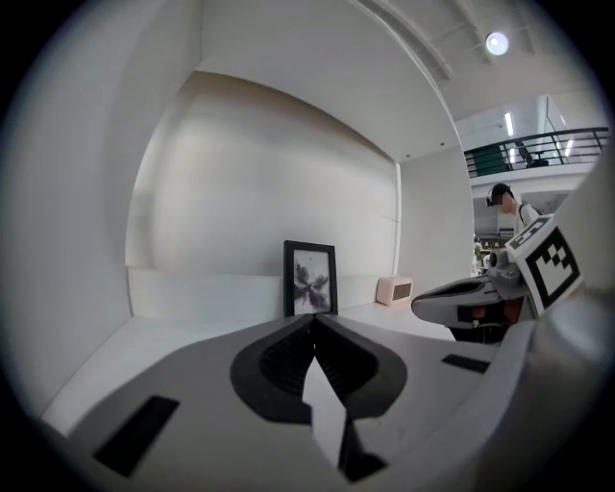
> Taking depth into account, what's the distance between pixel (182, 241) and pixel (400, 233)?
I'd say 623mm.
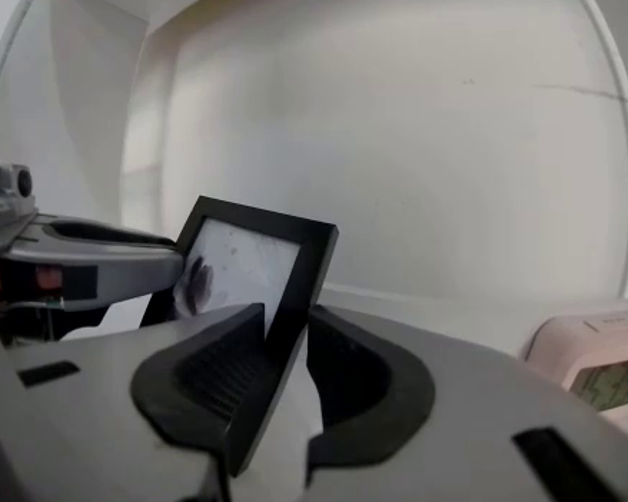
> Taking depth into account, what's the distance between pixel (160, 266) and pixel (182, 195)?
I'd say 278mm.
